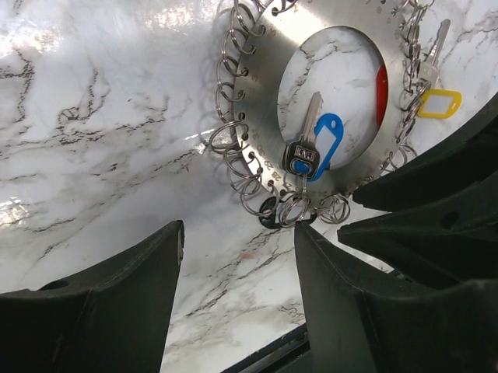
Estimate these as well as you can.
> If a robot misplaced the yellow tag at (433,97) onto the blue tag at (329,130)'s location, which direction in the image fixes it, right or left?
right
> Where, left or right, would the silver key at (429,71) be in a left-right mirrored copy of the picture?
left
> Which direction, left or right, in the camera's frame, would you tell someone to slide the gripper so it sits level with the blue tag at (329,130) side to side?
right
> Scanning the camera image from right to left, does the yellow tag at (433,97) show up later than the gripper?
no
